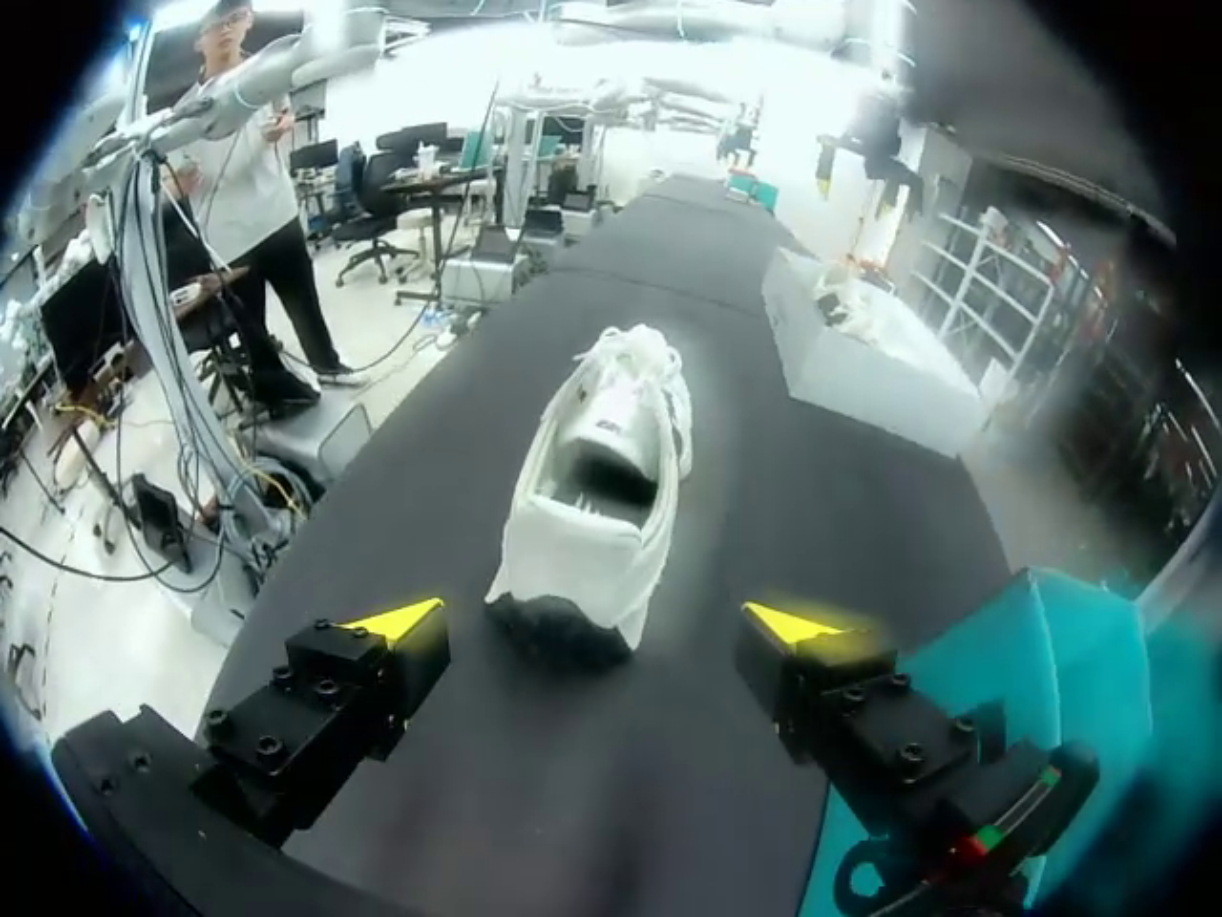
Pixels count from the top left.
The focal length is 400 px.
- Is the breadth of the shoe at (608, 459) smaller than 0.03 m?
- no
- Find the depth of the shoe at (608, 459). Reply in plain English.
- Along the camera's viewing axis, the shoe at (608, 459) is 0.232 m out.
